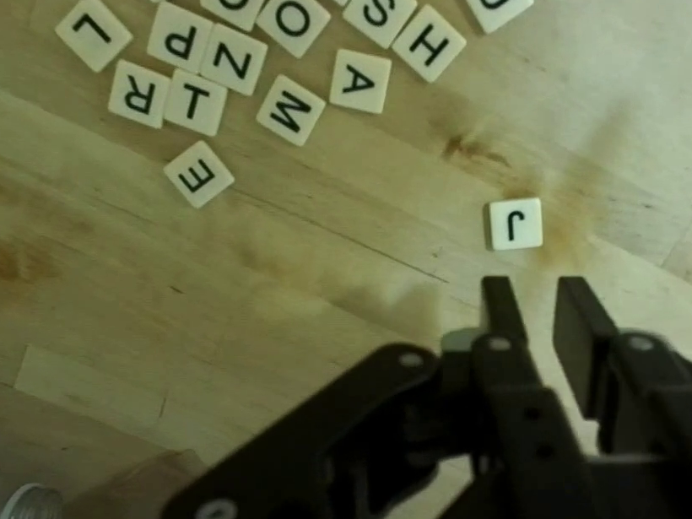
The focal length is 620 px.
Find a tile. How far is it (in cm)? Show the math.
Pixel: (91, 30)
Edge pixels: (75, 51), (112, 14)
Size in pixels = √((112 − 75)² + (51 − 14)²) = 52 px
Real size ≈ 1.9 cm
Distance = focal length × real size / size in pixels = 620 × 1.9 / 52 = 22.7 cm
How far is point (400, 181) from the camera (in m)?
0.228
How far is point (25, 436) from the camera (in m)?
0.266
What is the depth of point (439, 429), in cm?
12.1
